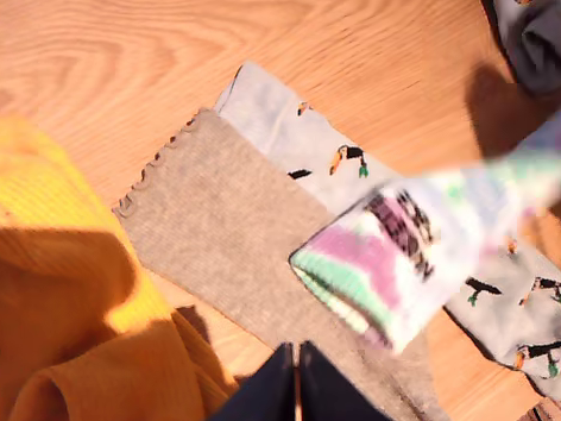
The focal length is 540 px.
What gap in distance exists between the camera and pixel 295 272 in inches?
10.62

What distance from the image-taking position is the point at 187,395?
21.3cm

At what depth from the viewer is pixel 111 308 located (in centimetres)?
22.5

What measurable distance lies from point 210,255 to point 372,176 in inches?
4.03

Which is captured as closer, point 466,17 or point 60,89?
point 60,89

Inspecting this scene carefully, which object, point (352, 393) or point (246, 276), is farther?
point (246, 276)

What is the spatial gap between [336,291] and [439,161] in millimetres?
130

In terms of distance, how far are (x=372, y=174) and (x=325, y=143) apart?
32mm

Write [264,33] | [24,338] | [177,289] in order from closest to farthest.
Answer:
[24,338], [177,289], [264,33]

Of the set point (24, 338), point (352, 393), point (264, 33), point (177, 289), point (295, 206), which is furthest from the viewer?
point (264, 33)

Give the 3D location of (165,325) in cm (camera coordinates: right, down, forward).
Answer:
(-4.8, 4.8, 22.4)

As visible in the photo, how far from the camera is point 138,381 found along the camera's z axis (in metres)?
0.207

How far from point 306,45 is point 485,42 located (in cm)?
14.4

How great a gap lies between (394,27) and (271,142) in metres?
0.141

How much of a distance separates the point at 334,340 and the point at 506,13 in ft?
0.887

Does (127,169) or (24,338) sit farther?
(127,169)

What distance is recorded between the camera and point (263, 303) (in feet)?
0.845

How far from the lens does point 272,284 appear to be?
0.261m

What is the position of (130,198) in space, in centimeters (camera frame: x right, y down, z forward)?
(-7.4, -0.6, 26.4)

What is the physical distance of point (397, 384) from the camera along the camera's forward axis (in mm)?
282

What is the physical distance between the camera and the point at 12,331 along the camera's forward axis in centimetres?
21.1

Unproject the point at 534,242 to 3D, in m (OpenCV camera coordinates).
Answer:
(0.163, 0.020, 0.348)

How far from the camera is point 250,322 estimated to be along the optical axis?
0.255 m
